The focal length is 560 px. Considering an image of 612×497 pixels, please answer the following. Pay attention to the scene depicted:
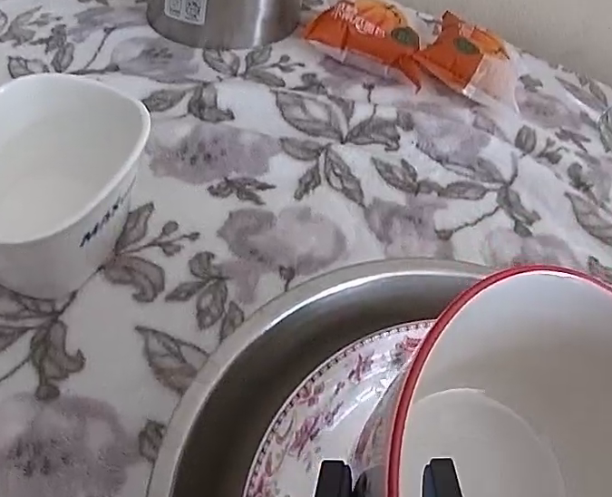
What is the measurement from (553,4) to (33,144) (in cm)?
48.8

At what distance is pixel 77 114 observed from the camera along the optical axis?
0.914 ft

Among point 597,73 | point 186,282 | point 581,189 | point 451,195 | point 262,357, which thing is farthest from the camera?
point 597,73

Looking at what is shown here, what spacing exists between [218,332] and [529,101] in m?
0.34

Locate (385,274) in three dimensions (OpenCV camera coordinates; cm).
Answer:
(3.2, 1.0, 22.4)

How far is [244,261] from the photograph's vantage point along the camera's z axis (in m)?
0.29

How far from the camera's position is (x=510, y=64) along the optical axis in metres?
0.40

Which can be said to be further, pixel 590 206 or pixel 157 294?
pixel 590 206

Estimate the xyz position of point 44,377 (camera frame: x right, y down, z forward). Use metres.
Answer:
(-0.123, 0.055, 0.234)

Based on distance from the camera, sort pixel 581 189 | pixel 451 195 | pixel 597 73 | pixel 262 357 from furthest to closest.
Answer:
pixel 597 73
pixel 581 189
pixel 451 195
pixel 262 357

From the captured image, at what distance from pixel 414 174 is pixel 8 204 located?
0.814 ft

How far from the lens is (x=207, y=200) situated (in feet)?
1.03

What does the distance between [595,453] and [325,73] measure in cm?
33.2

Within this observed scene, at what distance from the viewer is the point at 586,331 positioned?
0.14m

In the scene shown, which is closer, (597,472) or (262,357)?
(597,472)

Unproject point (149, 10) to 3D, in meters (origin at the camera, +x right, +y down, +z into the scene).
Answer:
(-0.130, -0.195, 0.412)

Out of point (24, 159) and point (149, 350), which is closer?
point (149, 350)

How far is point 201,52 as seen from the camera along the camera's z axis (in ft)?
1.32

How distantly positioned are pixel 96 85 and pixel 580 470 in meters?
0.28

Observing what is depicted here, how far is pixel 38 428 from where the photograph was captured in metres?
0.22

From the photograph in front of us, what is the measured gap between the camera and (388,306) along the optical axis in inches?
8.72

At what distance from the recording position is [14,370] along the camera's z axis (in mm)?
233

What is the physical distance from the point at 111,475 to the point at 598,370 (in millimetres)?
194
